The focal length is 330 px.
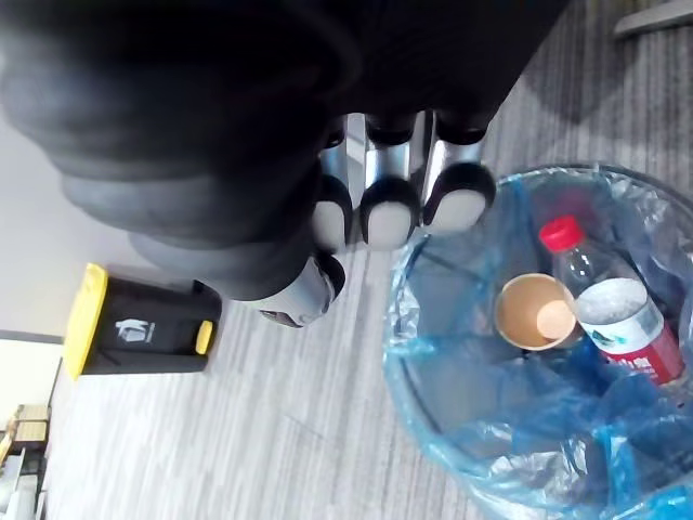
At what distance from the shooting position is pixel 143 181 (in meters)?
0.049

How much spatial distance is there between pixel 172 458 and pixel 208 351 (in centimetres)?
47.5

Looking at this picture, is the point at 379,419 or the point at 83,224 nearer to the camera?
the point at 379,419

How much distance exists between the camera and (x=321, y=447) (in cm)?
70.4

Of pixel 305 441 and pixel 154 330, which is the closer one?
pixel 305 441

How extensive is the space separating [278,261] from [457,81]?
0.181 feet

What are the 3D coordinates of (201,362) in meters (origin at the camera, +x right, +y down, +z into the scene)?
(-0.546, 0.365, 1.300)

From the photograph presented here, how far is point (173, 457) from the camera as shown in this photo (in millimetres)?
1328

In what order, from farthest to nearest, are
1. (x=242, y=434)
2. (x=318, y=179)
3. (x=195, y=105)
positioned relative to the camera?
(x=242, y=434) > (x=318, y=179) > (x=195, y=105)

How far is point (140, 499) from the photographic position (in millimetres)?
1509

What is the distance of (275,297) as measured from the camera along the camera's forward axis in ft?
0.339

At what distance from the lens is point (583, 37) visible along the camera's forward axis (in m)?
0.469

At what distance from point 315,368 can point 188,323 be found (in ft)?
2.339

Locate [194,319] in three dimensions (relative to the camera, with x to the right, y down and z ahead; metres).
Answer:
(-0.567, 0.189, 1.280)

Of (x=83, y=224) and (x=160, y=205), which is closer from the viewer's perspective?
(x=160, y=205)

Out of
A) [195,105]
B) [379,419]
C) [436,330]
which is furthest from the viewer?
[379,419]

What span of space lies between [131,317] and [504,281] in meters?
1.183

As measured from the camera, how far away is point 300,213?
7.3 cm

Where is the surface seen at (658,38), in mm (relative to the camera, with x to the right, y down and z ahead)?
(407, -296, 401)

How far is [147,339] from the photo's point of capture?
3.805ft

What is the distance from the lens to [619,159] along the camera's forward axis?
41.3cm

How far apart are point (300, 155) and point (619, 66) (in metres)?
0.587

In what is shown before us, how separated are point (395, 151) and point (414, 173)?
0.035ft
